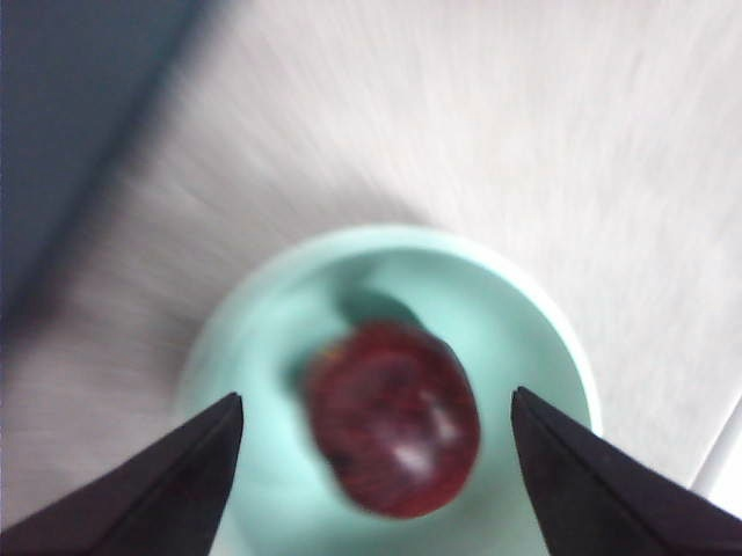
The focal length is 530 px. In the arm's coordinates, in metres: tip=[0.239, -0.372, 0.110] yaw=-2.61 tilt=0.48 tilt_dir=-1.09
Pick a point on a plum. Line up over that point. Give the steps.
Plum: at (393, 418)
Where the gripper would land: (381, 394)
Error right in the picture ≈ 0.003 m
Error up in the picture ≈ -0.006 m
Picture right, in the arm's axes = (cos(yaw), sin(yaw)) = (cos(-2.61), sin(-2.61)) = (-0.862, -0.507)
Picture up, in the arm's axes = (-sin(yaw), cos(yaw)) = (0.507, -0.862)
Move = error right × picture right + error up × picture up = 0.003 × (-0.862, -0.507) + (-0.006) × (0.507, -0.862) = (-0.006, 0.004) m
Target = tip + move = (0.239, -0.372) + (-0.006, 0.004) = (0.233, -0.368) m
Length of the move = √((-0.006)² + 0.004²) = 0.007 m
Lined up to begin with (within 0.02 m)? 0.007 < 0.02, so yes
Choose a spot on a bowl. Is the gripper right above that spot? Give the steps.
Bowl: at (528, 314)
Where the gripper would land: (381, 394)
Error right in the picture ≈ 0.045 m
Error up in the picture ≈ 0.023 m
Picture right, in the arm's axes = (cos(yaw), sin(yaw)) = (cos(-2.61), sin(-2.61)) = (-0.862, -0.507)
Picture up, in the arm's axes = (-sin(yaw), cos(yaw)) = (0.507, -0.862)
Move = error right × picture right + error up × picture up = 0.045 × (-0.862, -0.507) + 0.023 × (0.507, -0.862) = (-0.027, -0.043) m
Target = tip + move = (0.239, -0.372) + (-0.027, -0.043) = (0.212, -0.415) m
Length of the move = √((-0.027)² + (-0.043)²) = 0.051 m
Lined up (within 0.02 m)? 0.051 ≥ 0.02, so no
